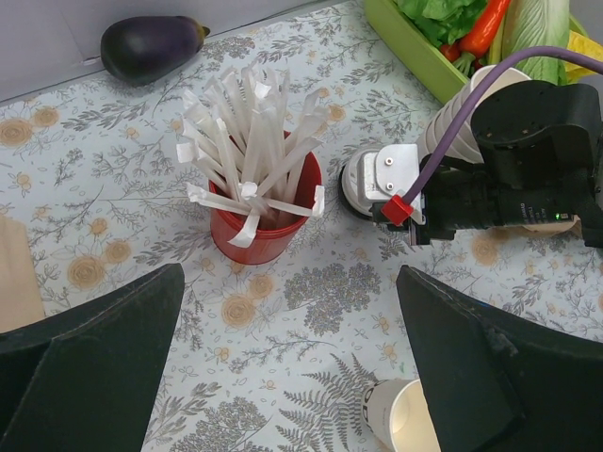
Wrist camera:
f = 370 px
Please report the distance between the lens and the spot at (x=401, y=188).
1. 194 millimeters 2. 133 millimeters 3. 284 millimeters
3
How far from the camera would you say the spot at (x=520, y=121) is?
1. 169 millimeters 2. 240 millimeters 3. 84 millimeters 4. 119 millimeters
2
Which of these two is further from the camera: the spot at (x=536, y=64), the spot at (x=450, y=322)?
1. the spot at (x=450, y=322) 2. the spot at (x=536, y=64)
2
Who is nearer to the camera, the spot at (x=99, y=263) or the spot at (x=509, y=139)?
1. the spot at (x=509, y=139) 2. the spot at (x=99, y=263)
1
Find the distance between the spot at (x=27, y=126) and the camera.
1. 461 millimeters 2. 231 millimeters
1
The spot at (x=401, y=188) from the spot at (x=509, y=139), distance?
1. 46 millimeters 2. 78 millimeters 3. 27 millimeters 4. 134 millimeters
2
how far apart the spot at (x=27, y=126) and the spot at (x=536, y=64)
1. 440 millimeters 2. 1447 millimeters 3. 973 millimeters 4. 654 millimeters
4
